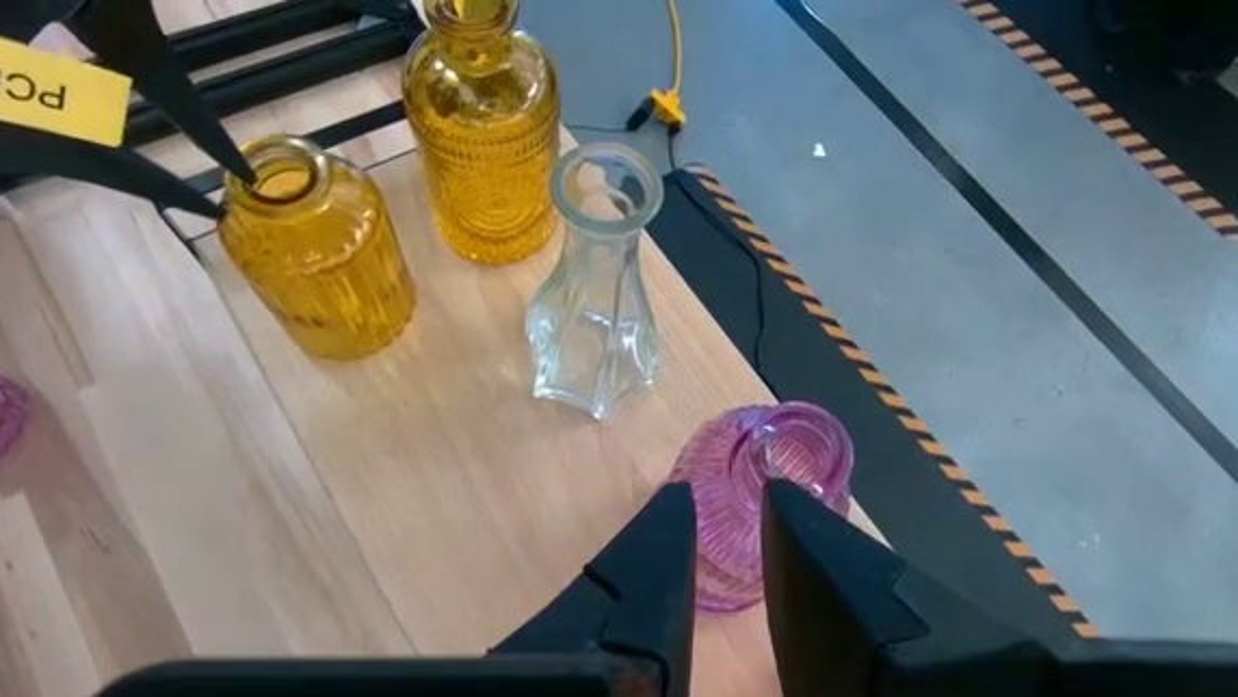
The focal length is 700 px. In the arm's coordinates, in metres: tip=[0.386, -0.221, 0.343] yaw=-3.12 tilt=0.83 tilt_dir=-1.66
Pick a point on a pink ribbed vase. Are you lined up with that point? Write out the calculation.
Pink ribbed vase: pixel (767, 442)
Going straight down, the gripper lands at: (609, 677)
Gap right in the image ≈ 0.029 m
Gap up in the image ≈ 0.044 m
Image right, in the arm's axes = (cos(yaw), sin(yaw)) = (cos(-3.12), sin(-3.12)) = (-1.000, -0.022)
Image up, in the arm's axes = (-sin(yaw), cos(yaw)) = (0.022, -1.000)
Move = gap right × image right + gap up × image up = 0.029 × (-1.000, -0.022) + 0.044 × (0.022, -1.000) = (-0.028, -0.045) m
Goal = tip + move = (0.386, -0.221) + (-0.028, -0.045) = (0.358, -0.266) m
Length of the move = √((-0.028)² + (-0.045)²) = 0.053 m
Lined up (within 0.02 m)? 0.053 ≥ 0.02, so no
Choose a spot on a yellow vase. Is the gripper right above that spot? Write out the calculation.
Yellow vase: pixel (479, 68)
Going straight down, the gripper lands at: (609, 677)
Gap right in the image ≈ -0.071 m
Gap up in the image ≈ 0.198 m
Image right, in the arm's axes = (cos(yaw), sin(yaw)) = (cos(-3.12), sin(-3.12)) = (-1.000, -0.022)
Image up, in the arm's axes = (-sin(yaw), cos(yaw)) = (0.022, -1.000)
Move = gap right × image right + gap up × image up = -0.071 × (-1.000, -0.022) + 0.198 × (0.022, -1.000) = (0.075, -0.196) m
Goal = tip + move = (0.386, -0.221) + (0.075, -0.196) = (0.461, -0.417) m
Length of the move = √(0.075² + (-0.196)²) = 0.210 m
Lined up (within 0.02 m)? 0.210 ≥ 0.02, so no
